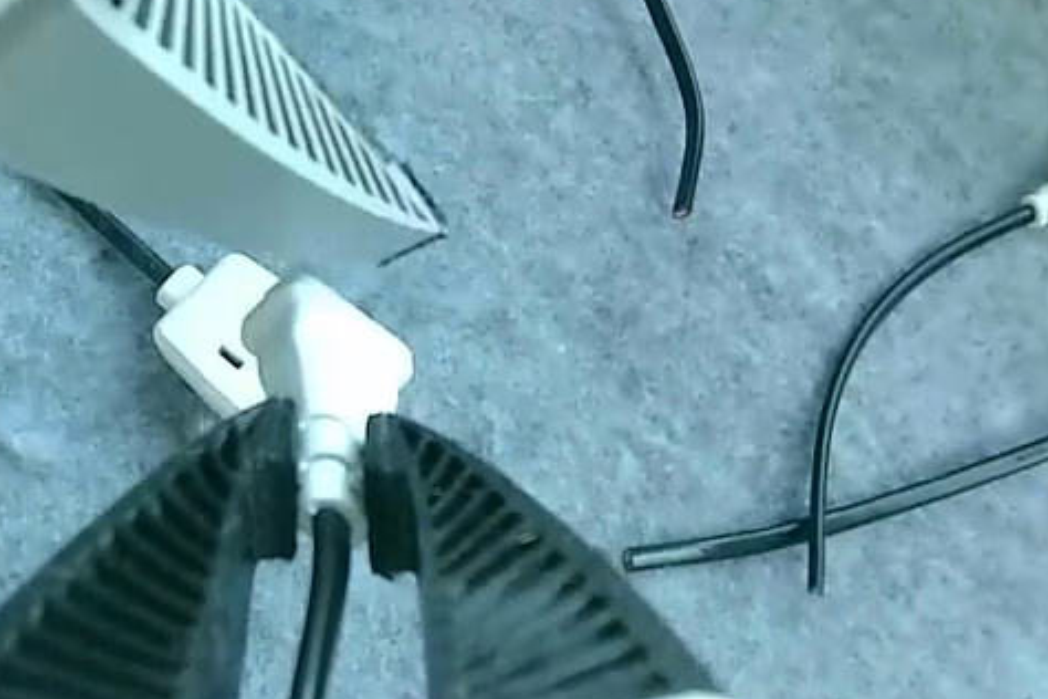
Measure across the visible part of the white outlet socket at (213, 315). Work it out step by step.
Actual size ≈ 3.0 cm
Endpoints: (204, 401), (220, 263)
Size in the image = √((220 − 204)² + (401 − 263)²) = 139 px
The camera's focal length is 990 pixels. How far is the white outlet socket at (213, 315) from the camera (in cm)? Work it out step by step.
Depth = focal length × actual size ÷ size in the image = 990 × 3.0 ÷ 139 = 21.4 cm
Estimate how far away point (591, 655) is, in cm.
8.2
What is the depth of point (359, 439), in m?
0.125
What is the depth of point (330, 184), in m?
0.114
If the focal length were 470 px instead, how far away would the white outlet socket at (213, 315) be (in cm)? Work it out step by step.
Depth = focal length × actual size ÷ size in the image = 470 × 3.0 ÷ 139 = 10.1 cm
